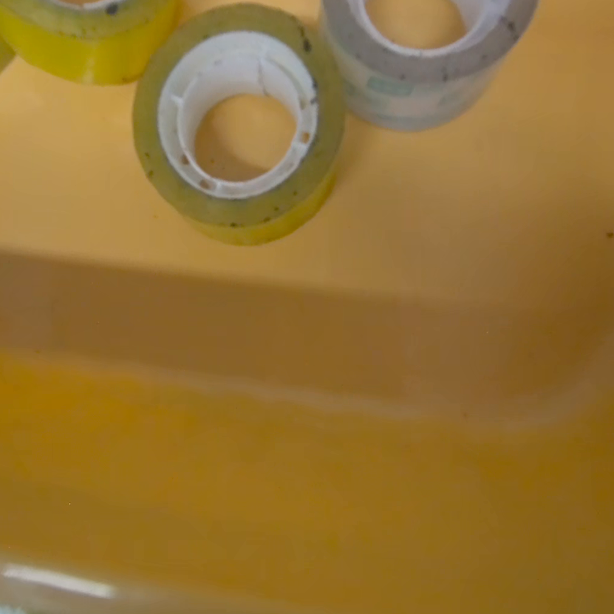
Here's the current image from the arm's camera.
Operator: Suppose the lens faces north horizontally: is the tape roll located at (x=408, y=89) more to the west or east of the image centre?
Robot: east
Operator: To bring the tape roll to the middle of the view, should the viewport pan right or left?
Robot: right
